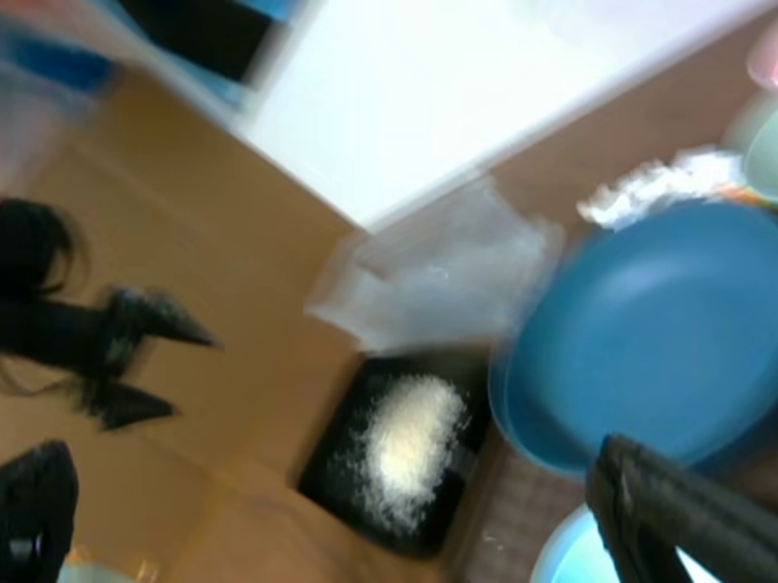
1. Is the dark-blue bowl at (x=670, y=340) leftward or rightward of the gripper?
The dark-blue bowl at (x=670, y=340)? right.
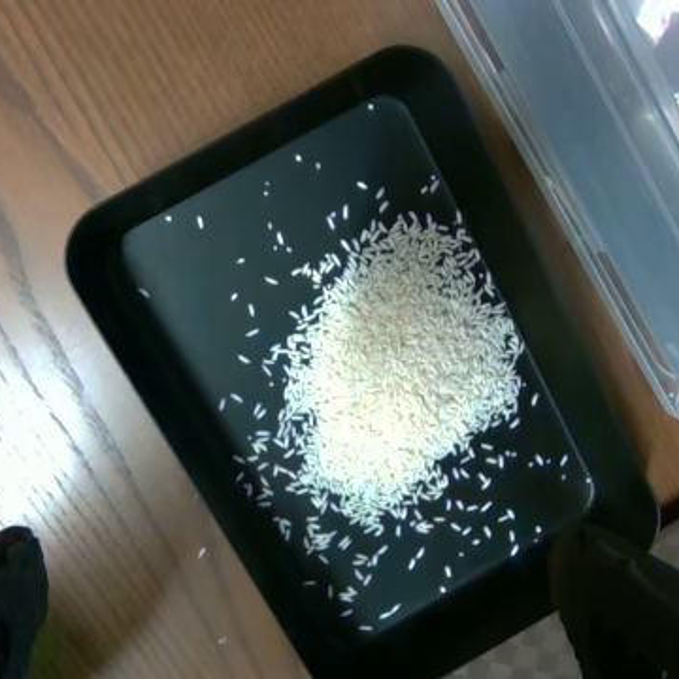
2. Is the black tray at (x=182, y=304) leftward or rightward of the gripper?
The black tray at (x=182, y=304)? left.
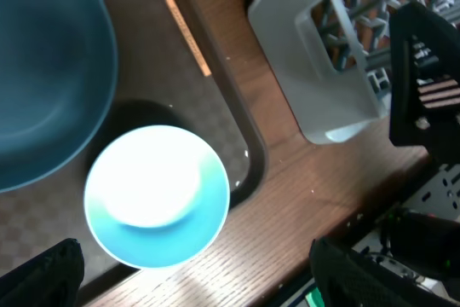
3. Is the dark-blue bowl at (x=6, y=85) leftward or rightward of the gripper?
The dark-blue bowl at (x=6, y=85)? left.
